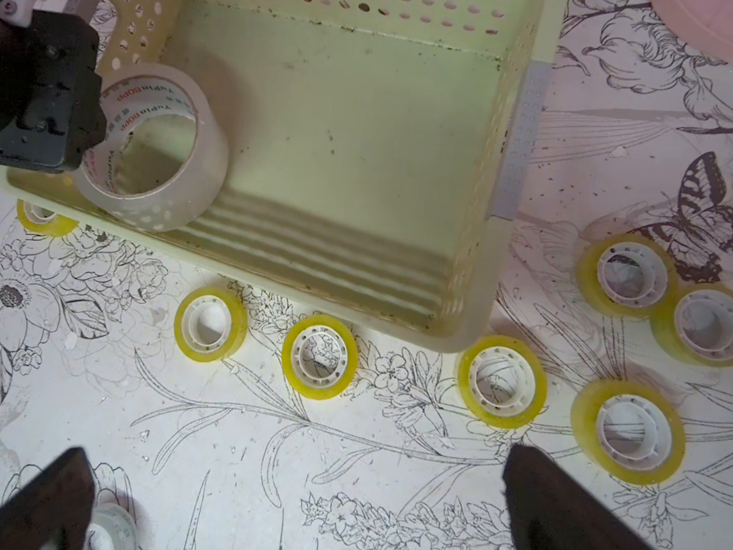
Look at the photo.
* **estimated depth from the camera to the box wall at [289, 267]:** 30 centimetres
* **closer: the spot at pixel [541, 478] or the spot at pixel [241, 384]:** the spot at pixel [541, 478]
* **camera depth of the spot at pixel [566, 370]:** 29 centimetres
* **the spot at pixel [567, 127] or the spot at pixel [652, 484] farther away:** the spot at pixel [567, 127]
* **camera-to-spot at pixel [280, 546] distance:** 28 centimetres
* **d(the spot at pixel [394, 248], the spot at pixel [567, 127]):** 14 centimetres
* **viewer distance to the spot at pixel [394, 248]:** 30 centimetres
